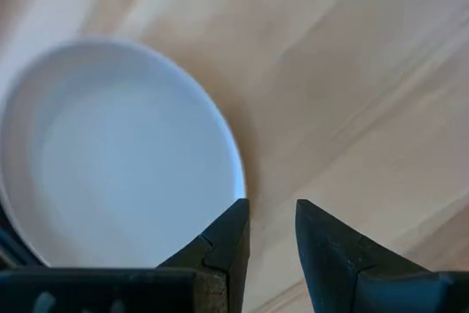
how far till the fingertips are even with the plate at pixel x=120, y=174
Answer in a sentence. Along the tool axis, the plate at pixel x=120, y=174 sits beyond the tool tip by 102 mm.
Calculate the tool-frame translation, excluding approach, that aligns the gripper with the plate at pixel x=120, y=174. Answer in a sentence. Aligning the claw with the plate at pixel x=120, y=174 in the gripper frame takes 108 mm to the left and 27 mm down.
